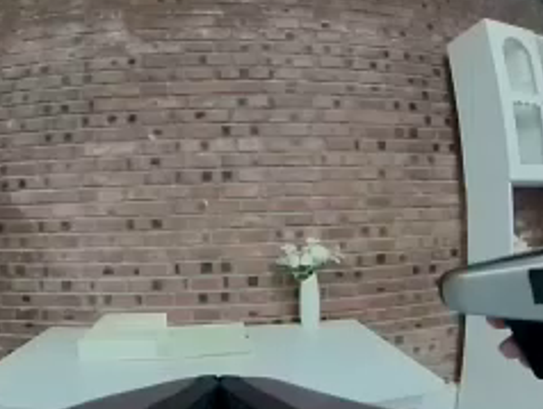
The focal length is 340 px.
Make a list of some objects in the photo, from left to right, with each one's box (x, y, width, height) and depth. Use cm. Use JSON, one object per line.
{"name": "white flower bouquet", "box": [276, 235, 66, 46], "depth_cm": 120.5}
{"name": "white vase", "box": [299, 274, 23, 55], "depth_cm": 126.3}

